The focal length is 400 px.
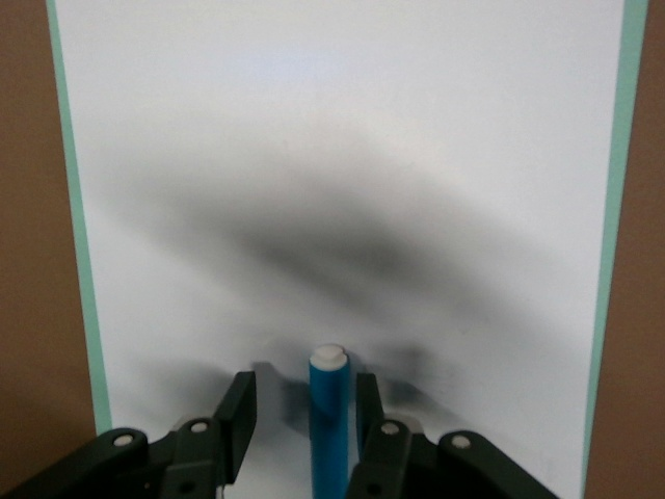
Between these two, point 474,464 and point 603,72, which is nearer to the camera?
point 474,464

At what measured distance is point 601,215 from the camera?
0.512ft

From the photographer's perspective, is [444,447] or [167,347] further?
[167,347]

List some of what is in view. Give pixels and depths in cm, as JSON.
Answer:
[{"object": "blue marker", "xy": [328, 417], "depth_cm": 16.0}]

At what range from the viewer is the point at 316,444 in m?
0.165

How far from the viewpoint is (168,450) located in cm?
11.2

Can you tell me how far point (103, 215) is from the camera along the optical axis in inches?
6.63

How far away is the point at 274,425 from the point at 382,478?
10.1 centimetres

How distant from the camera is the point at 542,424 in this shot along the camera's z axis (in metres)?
0.172

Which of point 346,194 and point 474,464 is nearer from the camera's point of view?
point 474,464

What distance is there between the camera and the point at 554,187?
0.155 metres

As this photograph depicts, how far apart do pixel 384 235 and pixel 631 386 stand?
123mm

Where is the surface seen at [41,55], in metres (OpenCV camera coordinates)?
(-0.118, -0.079, 0.160)

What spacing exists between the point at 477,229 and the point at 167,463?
0.432 feet

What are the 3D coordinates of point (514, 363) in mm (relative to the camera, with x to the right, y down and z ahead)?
(76, 47, 168)

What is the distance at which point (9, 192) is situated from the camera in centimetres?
17.1

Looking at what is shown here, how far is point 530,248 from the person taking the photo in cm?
16.0

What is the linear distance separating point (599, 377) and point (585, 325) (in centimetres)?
2.5
